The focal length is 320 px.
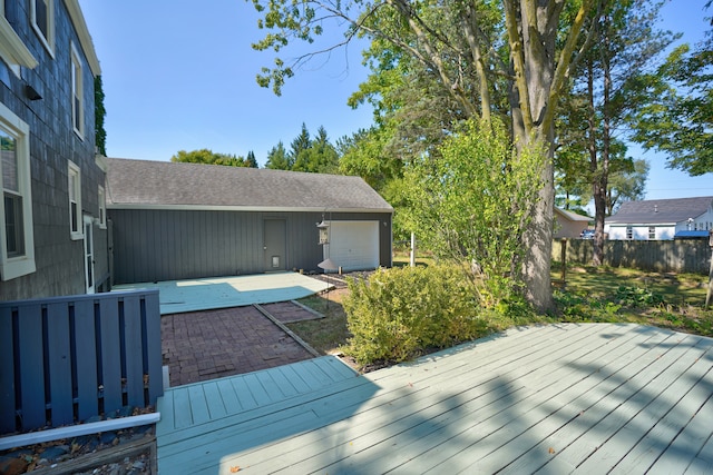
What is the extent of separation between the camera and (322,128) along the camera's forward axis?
43688 mm

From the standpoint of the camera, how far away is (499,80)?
11633mm

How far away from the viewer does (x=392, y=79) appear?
690 inches

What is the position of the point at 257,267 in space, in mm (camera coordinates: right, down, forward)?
(-3575, 1091, 11656)

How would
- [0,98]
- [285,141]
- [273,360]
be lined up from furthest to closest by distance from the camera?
[285,141], [273,360], [0,98]

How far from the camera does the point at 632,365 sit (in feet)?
11.9

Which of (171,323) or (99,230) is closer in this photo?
(171,323)

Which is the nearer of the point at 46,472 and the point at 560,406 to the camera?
the point at 46,472

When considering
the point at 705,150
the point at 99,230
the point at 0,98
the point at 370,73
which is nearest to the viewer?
the point at 0,98

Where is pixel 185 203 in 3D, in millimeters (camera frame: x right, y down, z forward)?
(-5499, -1110, 10336)

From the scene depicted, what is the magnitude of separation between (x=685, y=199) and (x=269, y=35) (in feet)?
131

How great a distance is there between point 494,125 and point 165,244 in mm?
9881

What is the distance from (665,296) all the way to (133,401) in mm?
12214

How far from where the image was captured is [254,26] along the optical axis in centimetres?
823

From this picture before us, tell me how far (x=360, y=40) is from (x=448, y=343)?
8.15 m

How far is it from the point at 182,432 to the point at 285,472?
0.98 meters

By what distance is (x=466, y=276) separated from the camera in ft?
19.0

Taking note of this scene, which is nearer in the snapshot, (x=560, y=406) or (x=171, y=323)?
(x=560, y=406)

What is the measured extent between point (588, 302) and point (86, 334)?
873 centimetres

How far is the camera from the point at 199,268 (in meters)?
10.7

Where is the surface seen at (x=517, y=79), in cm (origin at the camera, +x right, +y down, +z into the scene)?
(295, -290, 589)

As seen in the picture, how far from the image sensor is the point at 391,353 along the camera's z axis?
3.73 m

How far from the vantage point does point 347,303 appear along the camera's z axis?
3982 millimetres
